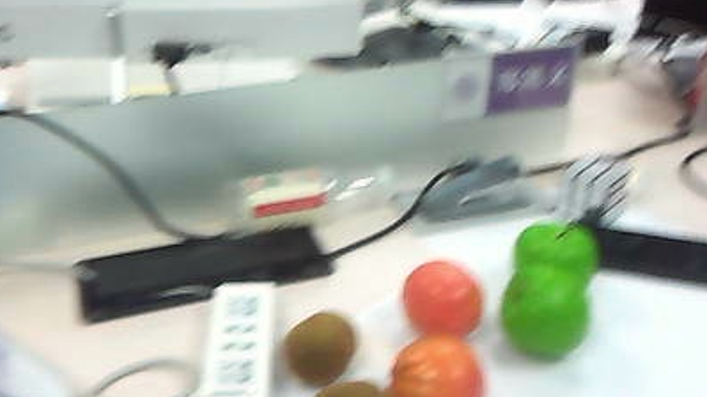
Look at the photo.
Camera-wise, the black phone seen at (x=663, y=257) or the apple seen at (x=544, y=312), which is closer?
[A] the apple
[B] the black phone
[A]
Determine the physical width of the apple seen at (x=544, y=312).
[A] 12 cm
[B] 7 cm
[B]
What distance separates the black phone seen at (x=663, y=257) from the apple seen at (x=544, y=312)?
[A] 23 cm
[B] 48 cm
[A]
